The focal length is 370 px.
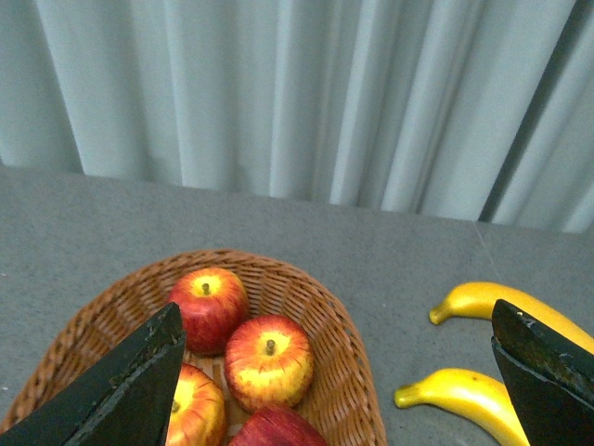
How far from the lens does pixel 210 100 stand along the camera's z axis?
1.705 feet

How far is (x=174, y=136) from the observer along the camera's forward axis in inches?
22.63

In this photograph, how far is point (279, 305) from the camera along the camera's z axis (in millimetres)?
364

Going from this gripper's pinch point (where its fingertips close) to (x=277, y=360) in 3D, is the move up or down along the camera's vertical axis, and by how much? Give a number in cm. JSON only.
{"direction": "down", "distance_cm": 7.6}

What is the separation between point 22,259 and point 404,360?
44.7cm

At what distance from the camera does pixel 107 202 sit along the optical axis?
0.543m

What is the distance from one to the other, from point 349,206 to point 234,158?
7.93 inches

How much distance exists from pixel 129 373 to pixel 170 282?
0.978ft

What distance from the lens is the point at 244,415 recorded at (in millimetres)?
288

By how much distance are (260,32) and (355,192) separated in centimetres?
27.1

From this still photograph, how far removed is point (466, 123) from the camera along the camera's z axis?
53.1 cm

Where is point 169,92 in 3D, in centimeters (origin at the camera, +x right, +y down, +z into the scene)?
(-18.3, -19.5, 52.9)

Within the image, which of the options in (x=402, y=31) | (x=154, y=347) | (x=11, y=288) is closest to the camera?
(x=154, y=347)

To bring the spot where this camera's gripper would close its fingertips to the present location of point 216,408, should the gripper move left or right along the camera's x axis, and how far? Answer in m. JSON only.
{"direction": "left", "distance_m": 0.063}

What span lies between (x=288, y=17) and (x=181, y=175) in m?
0.298

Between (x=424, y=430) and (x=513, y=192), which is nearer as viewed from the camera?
(x=424, y=430)

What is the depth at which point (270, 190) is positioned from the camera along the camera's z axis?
0.597m

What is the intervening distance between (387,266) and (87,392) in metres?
0.446

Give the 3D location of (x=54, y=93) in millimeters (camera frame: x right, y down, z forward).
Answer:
(-378, -210, 571)

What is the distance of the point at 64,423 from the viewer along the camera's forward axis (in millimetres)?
60

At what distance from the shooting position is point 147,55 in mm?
520

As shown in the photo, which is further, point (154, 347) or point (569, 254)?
point (569, 254)

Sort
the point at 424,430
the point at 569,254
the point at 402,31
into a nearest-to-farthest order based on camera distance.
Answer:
the point at 424,430 → the point at 402,31 → the point at 569,254

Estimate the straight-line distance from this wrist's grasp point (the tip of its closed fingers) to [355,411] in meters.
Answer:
0.197

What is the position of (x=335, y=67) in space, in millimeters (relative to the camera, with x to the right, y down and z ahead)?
(53, -222, 510)

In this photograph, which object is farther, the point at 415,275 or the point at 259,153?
the point at 259,153

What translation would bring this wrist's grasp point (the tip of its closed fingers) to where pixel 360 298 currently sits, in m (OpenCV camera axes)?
(0.065, 0.061, 0.331)
